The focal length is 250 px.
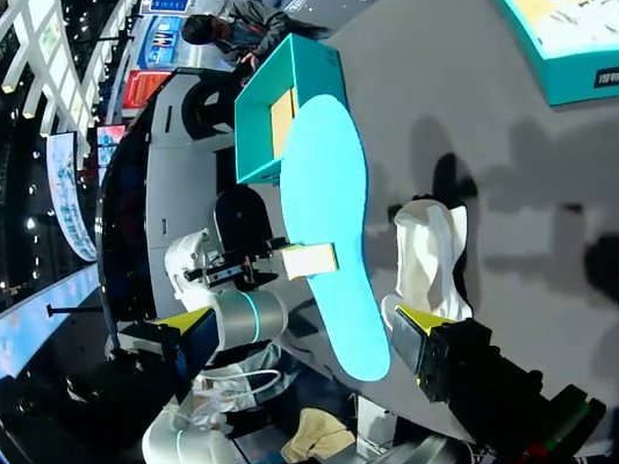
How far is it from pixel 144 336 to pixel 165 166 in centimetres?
269.0

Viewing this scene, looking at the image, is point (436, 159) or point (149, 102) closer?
point (436, 159)

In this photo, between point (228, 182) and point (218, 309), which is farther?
point (228, 182)

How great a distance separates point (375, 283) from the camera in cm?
50.1

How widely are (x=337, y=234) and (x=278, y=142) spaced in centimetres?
66.6

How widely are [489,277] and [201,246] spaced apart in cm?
42.4

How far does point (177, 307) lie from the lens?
2.272m

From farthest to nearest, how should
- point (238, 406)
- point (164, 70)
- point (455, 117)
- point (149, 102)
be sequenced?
1. point (164, 70)
2. point (149, 102)
3. point (238, 406)
4. point (455, 117)

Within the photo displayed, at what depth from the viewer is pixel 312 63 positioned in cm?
45.1

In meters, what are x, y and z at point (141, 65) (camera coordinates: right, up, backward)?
(-4.634, 4.546, -4.402)

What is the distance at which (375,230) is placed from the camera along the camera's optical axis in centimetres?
48.9

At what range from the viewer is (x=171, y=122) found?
7.247 ft

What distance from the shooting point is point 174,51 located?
4764 mm

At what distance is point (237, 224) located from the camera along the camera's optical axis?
0.830 feet

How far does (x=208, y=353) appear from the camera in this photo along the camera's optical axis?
95mm

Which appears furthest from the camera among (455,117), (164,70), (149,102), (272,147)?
(164,70)

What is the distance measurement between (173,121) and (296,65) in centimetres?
248.5

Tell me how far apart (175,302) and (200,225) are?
878 mm

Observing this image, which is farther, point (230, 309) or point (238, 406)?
point (238, 406)

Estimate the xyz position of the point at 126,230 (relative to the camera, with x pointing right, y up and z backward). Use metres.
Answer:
(-1.932, 0.000, -2.077)

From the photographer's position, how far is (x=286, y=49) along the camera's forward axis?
0.476 metres

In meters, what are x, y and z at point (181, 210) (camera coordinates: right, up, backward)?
(-1.343, 0.218, -2.342)

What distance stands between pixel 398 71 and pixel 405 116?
0.326 feet
